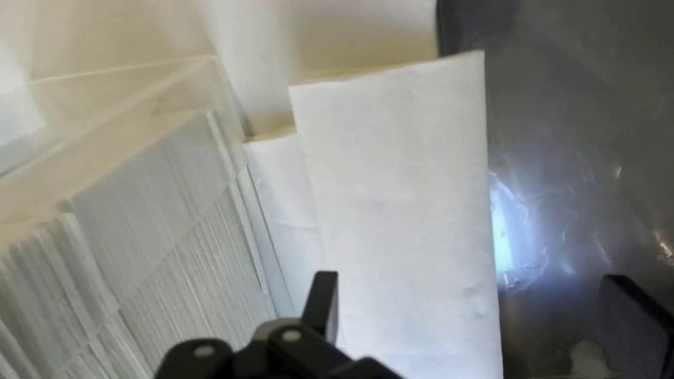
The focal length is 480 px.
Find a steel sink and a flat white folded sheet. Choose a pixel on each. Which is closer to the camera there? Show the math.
Steel sink: at (610, 133), depth ≈ 37.2 cm
Flat white folded sheet: at (406, 224), depth ≈ 22.3 cm
Compare the depths: 22.3 < 37.2
Closer to the camera: flat white folded sheet
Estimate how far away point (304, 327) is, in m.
0.119
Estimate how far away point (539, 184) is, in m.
0.400
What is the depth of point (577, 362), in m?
0.499
